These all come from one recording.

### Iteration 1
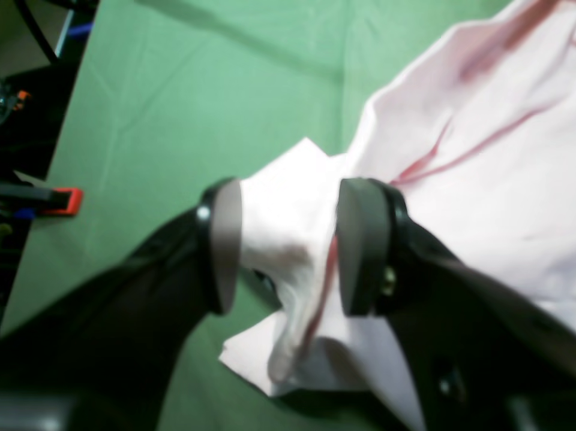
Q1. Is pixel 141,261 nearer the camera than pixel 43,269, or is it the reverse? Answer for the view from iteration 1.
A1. Pixel 141,261.


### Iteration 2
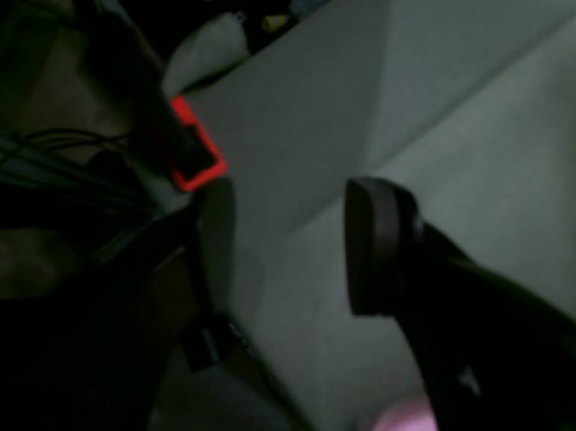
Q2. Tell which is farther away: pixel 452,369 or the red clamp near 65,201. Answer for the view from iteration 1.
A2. The red clamp near 65,201.

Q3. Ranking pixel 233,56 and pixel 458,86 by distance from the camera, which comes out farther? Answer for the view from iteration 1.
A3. Pixel 233,56.

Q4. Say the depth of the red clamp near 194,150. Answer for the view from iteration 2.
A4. Around 175 mm.

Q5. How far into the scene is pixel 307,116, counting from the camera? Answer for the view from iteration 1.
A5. Around 282 mm.

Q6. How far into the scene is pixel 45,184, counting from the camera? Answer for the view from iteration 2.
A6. Around 496 mm.

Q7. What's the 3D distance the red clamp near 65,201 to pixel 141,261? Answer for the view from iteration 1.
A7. Around 335 mm.

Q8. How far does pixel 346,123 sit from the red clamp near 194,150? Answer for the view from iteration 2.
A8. Around 87 mm.

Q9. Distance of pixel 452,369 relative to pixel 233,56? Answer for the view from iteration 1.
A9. Around 344 mm.

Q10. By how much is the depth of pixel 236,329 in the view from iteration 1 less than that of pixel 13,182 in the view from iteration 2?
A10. 209 mm.

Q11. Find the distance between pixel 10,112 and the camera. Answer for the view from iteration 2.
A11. Around 994 mm.

